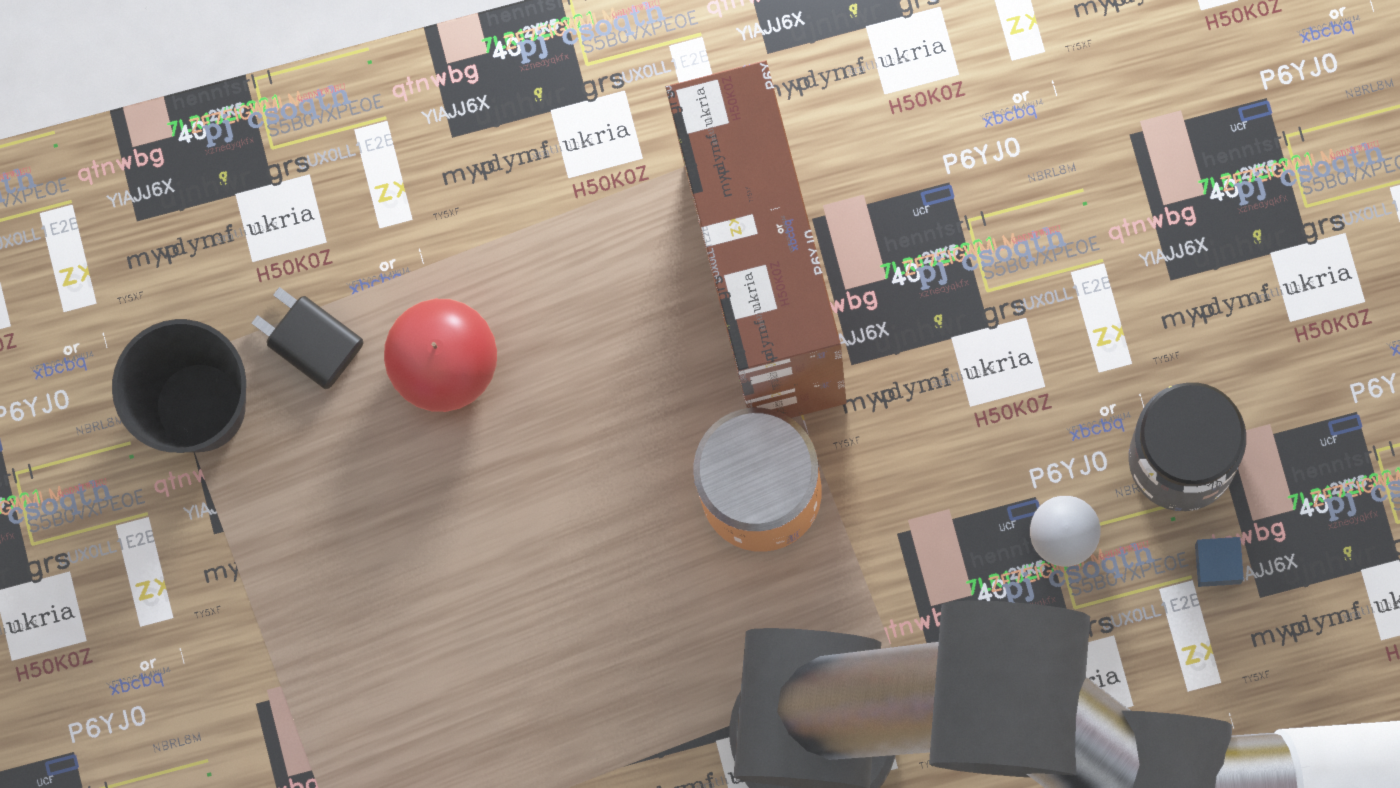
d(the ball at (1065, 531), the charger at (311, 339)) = 0.48 meters
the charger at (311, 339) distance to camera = 2.92 meters
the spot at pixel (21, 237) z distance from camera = 2.95 meters
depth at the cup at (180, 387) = 2.93 meters
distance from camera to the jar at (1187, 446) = 2.79 meters
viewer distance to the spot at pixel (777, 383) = 2.77 meters
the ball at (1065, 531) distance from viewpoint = 2.85 meters
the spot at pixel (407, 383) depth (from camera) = 2.88 meters
